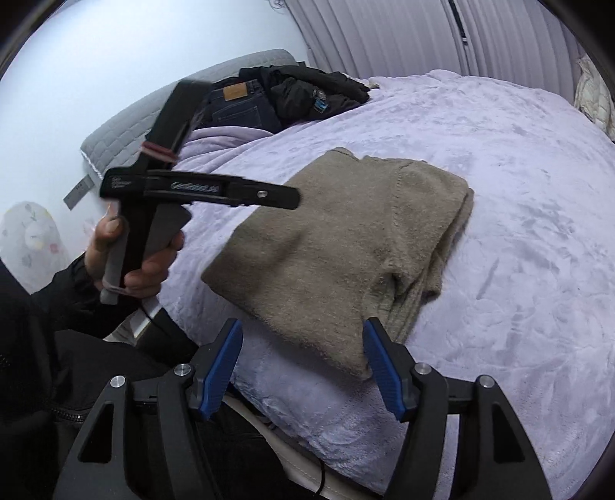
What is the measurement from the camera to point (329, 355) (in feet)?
0.48

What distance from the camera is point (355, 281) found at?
0.17m

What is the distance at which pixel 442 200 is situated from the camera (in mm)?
186

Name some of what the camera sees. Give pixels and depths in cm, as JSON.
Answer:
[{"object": "grey headboard", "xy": [127, 127], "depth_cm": 81.6}]

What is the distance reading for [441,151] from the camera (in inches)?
13.29

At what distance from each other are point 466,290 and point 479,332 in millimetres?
38

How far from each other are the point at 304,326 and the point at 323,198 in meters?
0.15

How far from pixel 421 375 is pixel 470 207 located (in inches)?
8.77

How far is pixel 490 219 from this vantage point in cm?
19.2

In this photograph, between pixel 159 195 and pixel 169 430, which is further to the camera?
pixel 159 195

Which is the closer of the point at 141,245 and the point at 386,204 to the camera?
the point at 141,245

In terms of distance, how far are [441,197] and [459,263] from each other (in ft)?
0.21

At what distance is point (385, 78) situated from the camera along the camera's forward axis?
1122 mm

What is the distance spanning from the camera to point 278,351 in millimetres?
203

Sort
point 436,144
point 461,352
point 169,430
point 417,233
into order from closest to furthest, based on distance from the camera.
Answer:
point 169,430, point 461,352, point 417,233, point 436,144

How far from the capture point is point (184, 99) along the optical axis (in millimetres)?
132

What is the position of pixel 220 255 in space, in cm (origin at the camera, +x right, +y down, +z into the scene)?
(-8.6, -0.8, 24.4)

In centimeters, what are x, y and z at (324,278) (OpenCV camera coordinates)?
(1.9, 1.2, 18.4)
